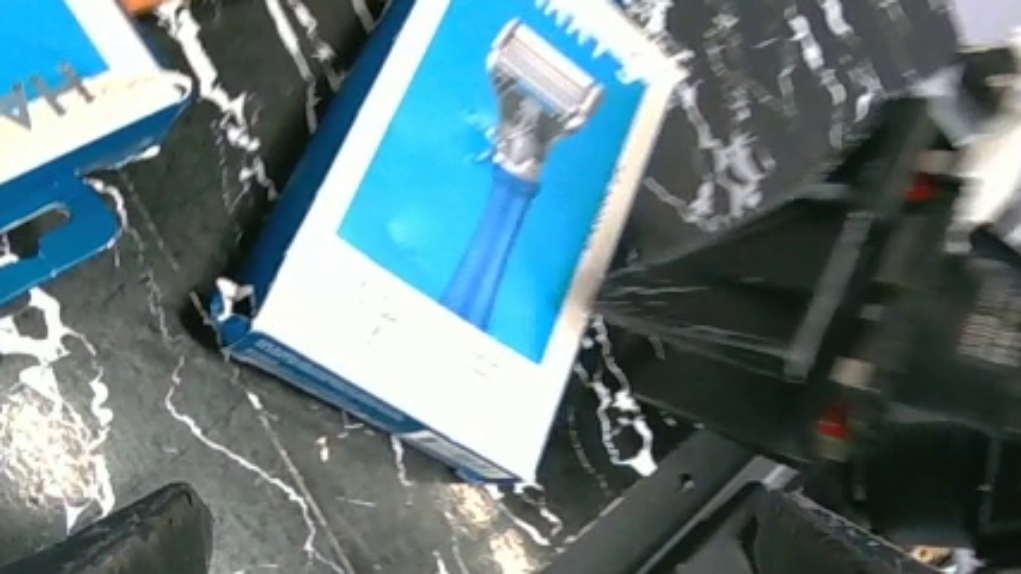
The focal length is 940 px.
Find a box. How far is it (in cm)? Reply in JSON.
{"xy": [426, 264], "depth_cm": 31.3}
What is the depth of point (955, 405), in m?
0.308
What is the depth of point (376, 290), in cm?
30.1
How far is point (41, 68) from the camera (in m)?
0.228
